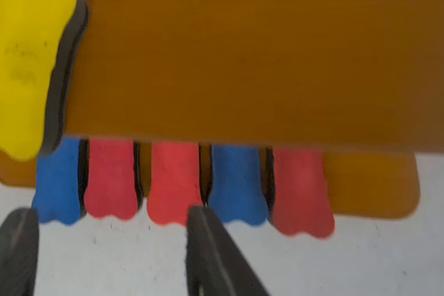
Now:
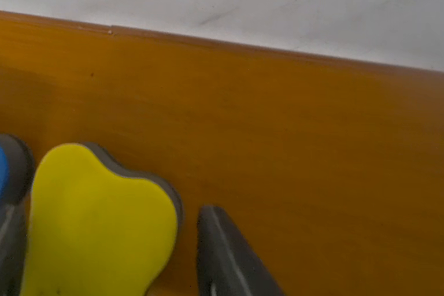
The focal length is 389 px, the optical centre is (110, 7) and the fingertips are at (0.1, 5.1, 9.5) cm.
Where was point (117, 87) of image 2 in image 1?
out of view
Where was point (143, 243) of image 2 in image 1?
[59, 6]
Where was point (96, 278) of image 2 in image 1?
[35, 32]
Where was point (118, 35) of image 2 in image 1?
out of view
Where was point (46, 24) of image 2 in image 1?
out of view
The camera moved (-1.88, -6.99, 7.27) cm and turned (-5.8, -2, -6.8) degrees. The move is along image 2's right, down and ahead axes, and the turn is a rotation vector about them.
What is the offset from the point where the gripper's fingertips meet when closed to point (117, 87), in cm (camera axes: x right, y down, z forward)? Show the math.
Match in image 1: out of view, so can't triangulate
Estimated depth: about 11.9 cm
Right of the camera = (x - centre x) * depth / focal length = (117 - 110) * 11.9 / 389 = 0.2 cm
Down from the camera = (y - centre y) * depth / focal length = (87 - 7) * 11.9 / 389 = 2.4 cm
From the fingertips = (right, down, depth) - fingertips = (0.2, 2.4, 11.9) - (0.1, 5.1, 9.5) = (0.1, -2.7, 2.4) cm
If I closed now, would that point be between the fingertips? no
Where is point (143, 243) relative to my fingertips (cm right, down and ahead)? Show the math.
Match in image 1: (59, 6)
Lens distortion: small
Without the rotation = (59, 6) rotated by (5.8, 2, 6.8) degrees = (75, -39)
Disparity in y = -39 - 243 = -282 px
Pixels from centre = -39 - 7 = -46 px
Depth = (focal length * move down - pixels from centre * move ahead) / disparity = (389 * (-6.99) - (-46) * 7.27) / (-282) = (-2719.11 - (-334.42)) / (-282) = -2384.69 / (-282) = 8.5 cm
Right of the camera: about 0.7 cm
Down from the camera: about 4.8 cm
From the fingertips = (right, down, depth) - fingertips = (0.7, 4.8, 8.5) - (0.1, 5.1, 9.5) = (0.6, -0.3, -1.0) cm
If I closed now, would that point be between the fingertips? yes
